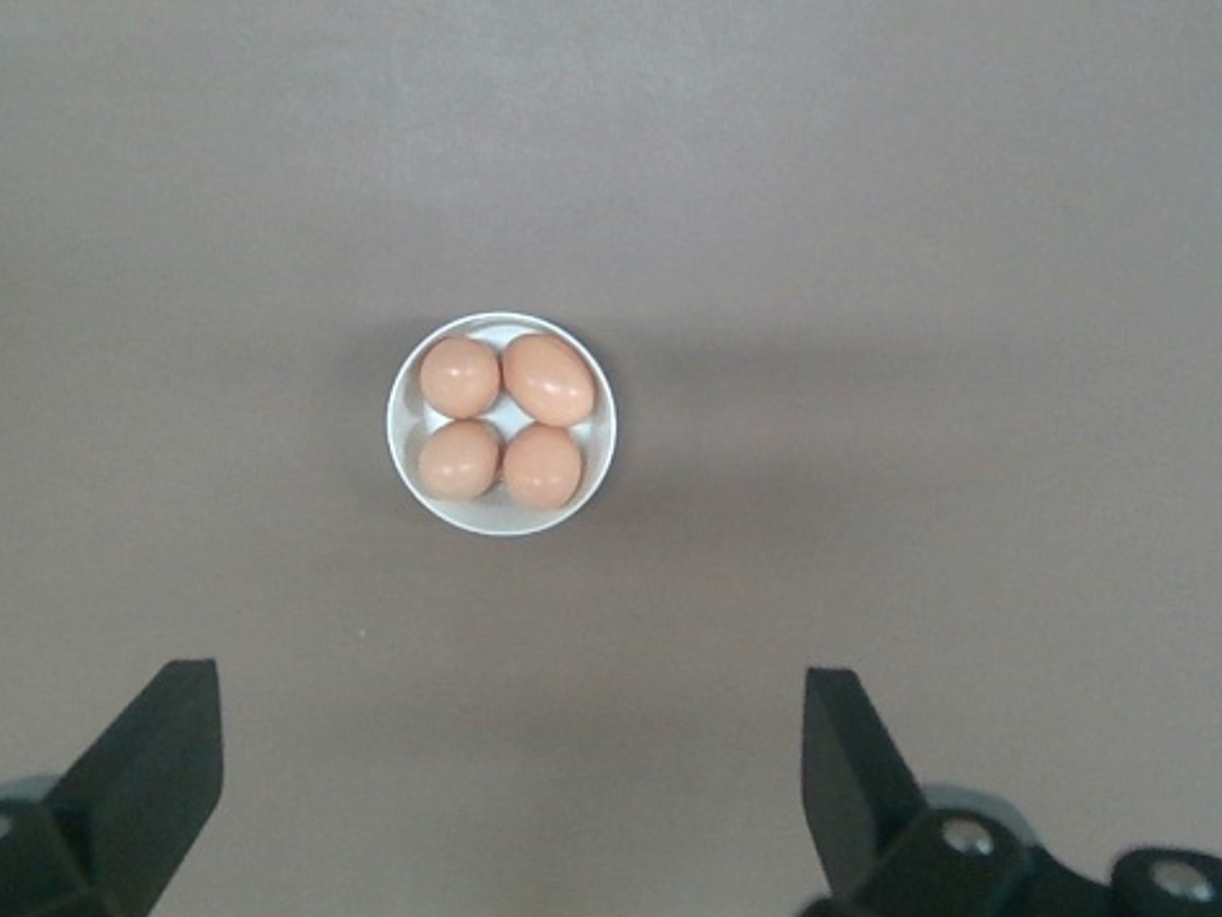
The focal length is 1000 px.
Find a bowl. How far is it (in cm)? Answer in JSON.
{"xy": [412, 422], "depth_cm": 53.8}
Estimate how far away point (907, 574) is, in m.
0.579
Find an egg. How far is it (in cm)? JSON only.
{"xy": [548, 378], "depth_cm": 51.7}
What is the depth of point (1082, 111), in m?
0.539
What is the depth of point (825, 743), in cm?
13.3
